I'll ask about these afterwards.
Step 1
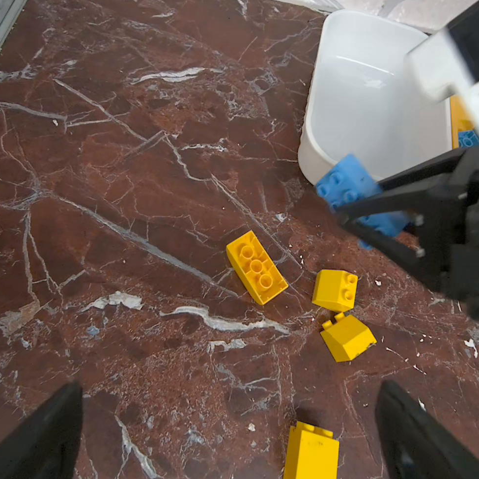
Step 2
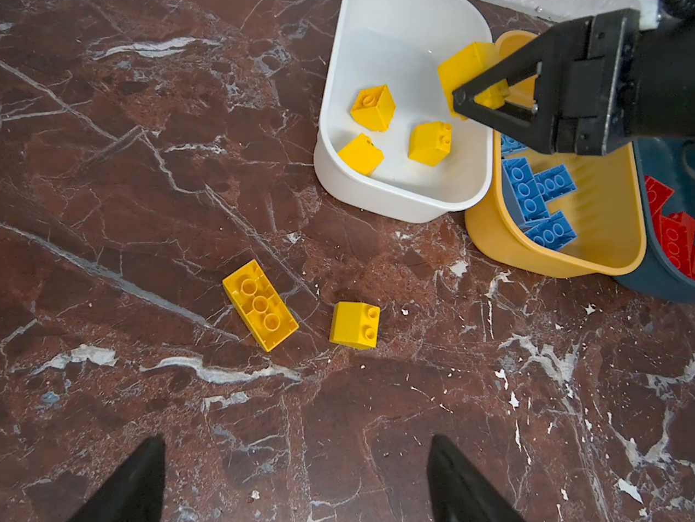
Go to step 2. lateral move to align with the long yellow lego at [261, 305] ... left 0.025 metres
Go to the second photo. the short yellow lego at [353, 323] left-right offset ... right 0.051 metres
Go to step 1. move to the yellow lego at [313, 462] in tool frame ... right 0.068 metres; down 0.189 metres; forward 0.087 metres
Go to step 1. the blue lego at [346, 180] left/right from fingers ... right 0.090 metres
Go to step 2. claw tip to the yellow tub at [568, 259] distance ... 0.334 metres
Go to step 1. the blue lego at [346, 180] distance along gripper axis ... 0.167 metres
